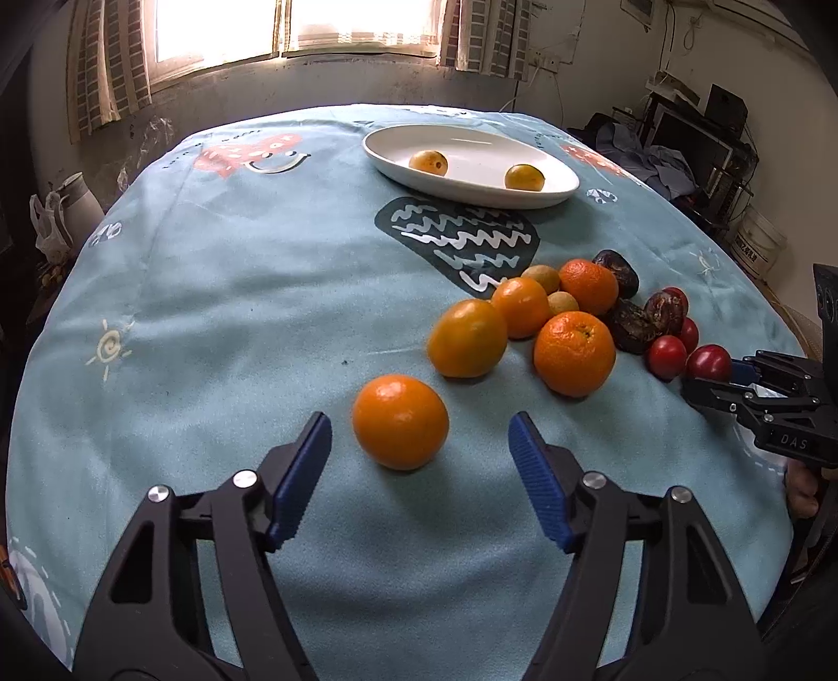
A gripper closing on the lone orange needs an opening of about 0.04 m.
Measured point to point, the lone orange located at column 400, row 421 and the white oval plate located at column 471, row 193 are 0.21 m apart.
The distance from the camera to the white oval plate comes out to 0.25 m.
Relative to the camera, the lone orange sits at a depth of 0.11 m.
